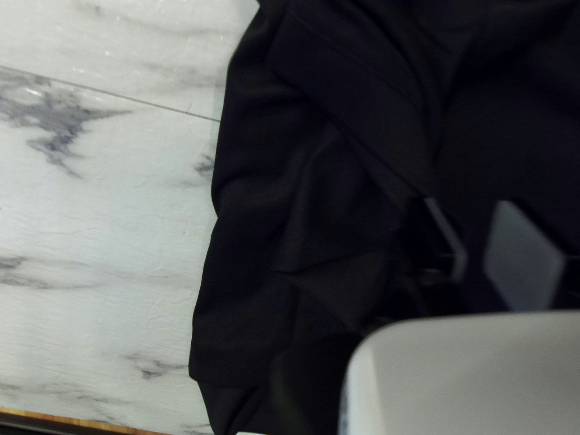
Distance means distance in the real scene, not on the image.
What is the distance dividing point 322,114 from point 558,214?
6.01 inches

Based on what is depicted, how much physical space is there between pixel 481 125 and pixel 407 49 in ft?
0.21

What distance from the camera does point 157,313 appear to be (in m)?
0.29

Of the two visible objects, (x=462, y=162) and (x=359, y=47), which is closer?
(x=359, y=47)

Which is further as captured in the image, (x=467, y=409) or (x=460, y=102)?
(x=460, y=102)

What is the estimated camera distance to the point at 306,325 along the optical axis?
0.878 feet

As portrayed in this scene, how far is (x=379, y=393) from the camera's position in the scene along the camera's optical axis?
0.07 metres

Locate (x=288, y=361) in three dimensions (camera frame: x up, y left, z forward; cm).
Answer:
(-3.3, 0.0, 9.9)

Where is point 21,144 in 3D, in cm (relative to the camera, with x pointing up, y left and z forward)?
(4.1, 15.3, 24.2)

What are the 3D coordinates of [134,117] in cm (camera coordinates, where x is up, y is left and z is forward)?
(5.5, 8.6, 23.4)

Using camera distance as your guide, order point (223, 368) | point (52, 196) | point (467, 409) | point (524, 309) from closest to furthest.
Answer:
point (467, 409) < point (524, 309) < point (52, 196) < point (223, 368)

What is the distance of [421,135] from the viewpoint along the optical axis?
21.3cm

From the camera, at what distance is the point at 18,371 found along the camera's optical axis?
0.32 m

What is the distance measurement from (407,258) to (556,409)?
68mm

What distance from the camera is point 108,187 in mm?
253

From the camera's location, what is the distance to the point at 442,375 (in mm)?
69

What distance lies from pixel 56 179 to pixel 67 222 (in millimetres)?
29

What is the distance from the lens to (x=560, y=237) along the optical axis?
0.13 metres

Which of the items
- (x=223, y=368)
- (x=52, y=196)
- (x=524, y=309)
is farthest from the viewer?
(x=223, y=368)

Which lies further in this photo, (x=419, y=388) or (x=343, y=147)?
(x=343, y=147)

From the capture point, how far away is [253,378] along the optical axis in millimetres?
280

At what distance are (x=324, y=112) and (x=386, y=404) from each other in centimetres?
17.2

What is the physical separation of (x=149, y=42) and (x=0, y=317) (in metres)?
0.22
